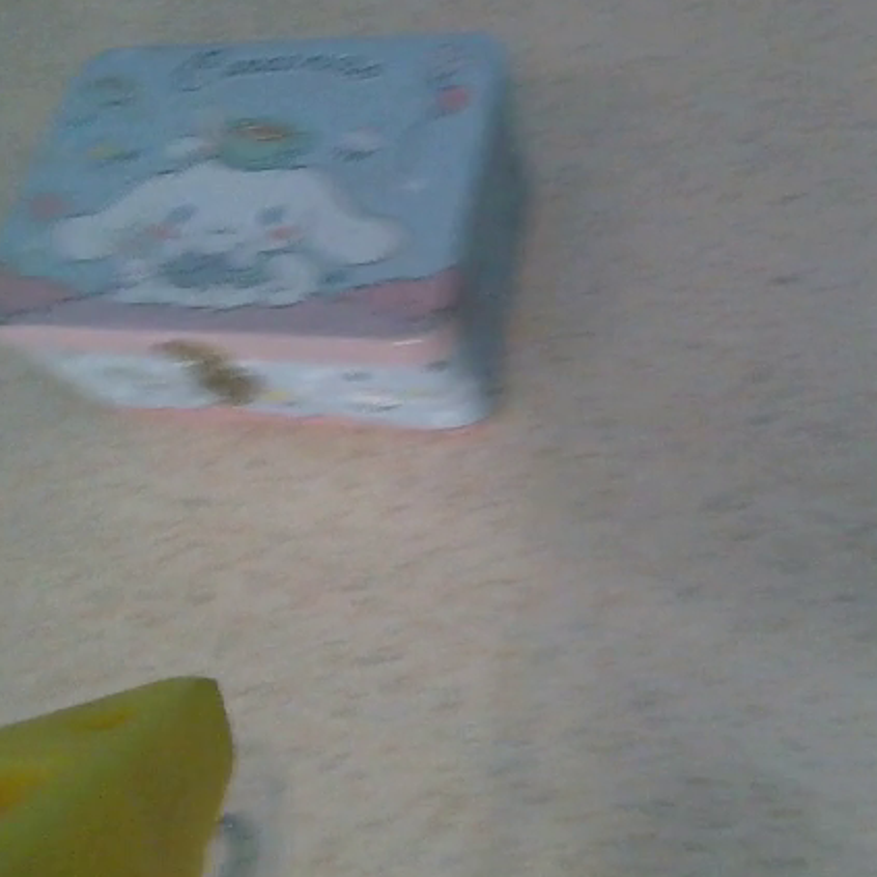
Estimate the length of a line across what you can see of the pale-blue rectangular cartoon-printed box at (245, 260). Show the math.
Physical span ≈ 13.8 cm
Edges: (234, 410), (261, 44)
Apparent span = √((261 − 234)² + (410 − 44)²) = 367 px
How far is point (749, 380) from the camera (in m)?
0.299
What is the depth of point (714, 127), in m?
0.353
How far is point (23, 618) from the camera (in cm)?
30.2
